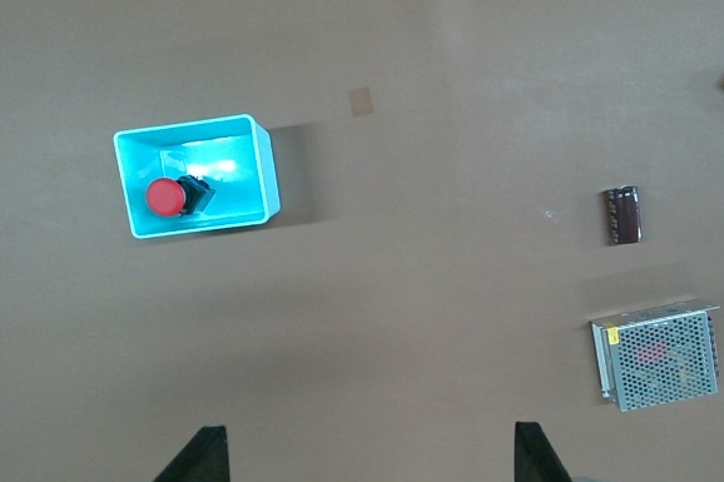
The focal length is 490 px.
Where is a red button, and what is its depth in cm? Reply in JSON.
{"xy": [165, 197], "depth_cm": 48.0}
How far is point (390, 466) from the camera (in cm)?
59.4
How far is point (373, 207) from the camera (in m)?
0.553
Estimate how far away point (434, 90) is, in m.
0.533
